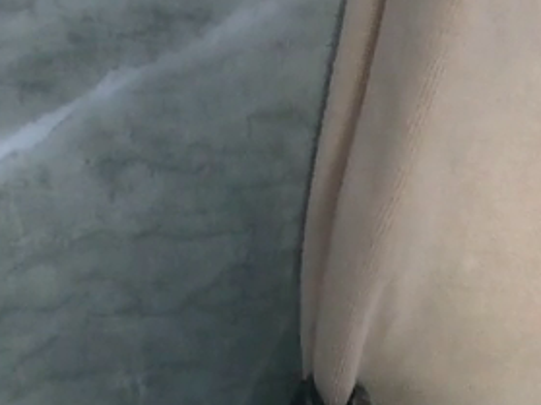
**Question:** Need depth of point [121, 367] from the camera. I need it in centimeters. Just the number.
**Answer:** 13.1

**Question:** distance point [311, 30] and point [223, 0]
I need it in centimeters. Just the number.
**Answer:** 1.5

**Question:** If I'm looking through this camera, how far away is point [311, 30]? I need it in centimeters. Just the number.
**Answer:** 12.4

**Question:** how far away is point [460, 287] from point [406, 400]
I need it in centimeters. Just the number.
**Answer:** 2.7

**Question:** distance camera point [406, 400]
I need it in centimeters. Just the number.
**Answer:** 15.2

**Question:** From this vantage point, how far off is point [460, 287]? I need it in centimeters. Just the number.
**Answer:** 14.6

